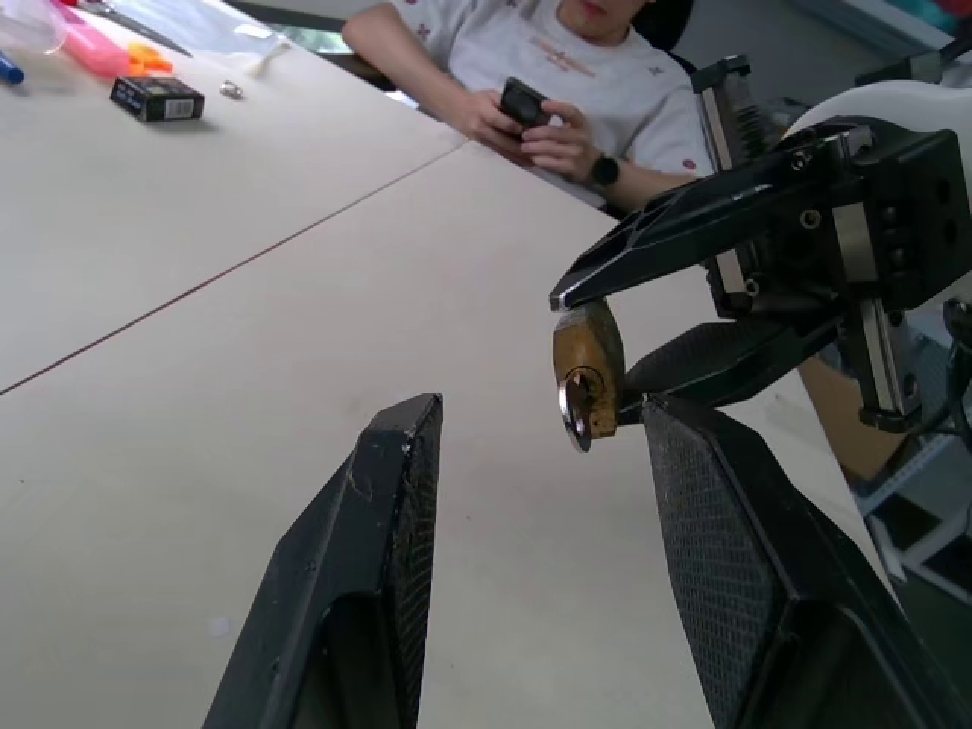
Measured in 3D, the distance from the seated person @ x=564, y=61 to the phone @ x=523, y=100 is 23 cm.
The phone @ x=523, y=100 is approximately 7 cm in width.
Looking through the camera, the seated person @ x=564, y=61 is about 92 cm away.
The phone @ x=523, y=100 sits 75 cm from the camera.
